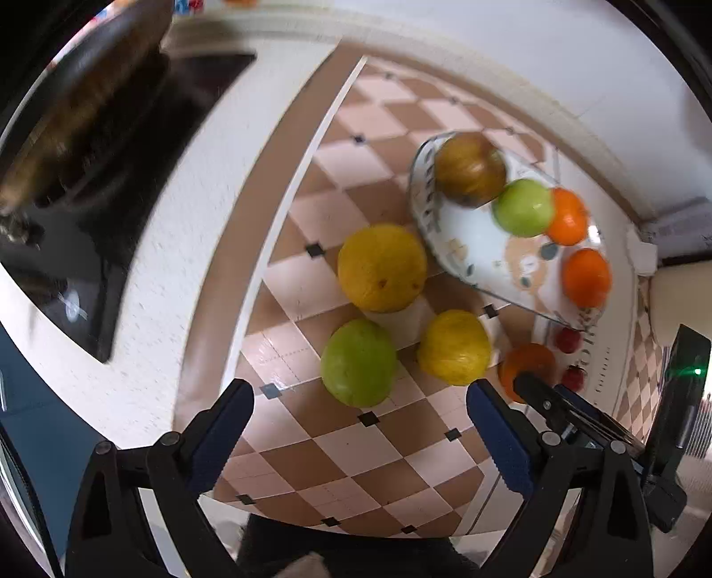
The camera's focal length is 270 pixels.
Does the green apple measure wider than 30 mm?
Options: No | Yes
Answer: Yes
Say whether the green apple appears up or down from the brown fruit near (470,169) in the image.
Options: up | down
Answer: down
Pick the green apple as your reference: is the brown fruit near (470,169) to the left or to the right in the frame?
Options: left | right
Answer: right
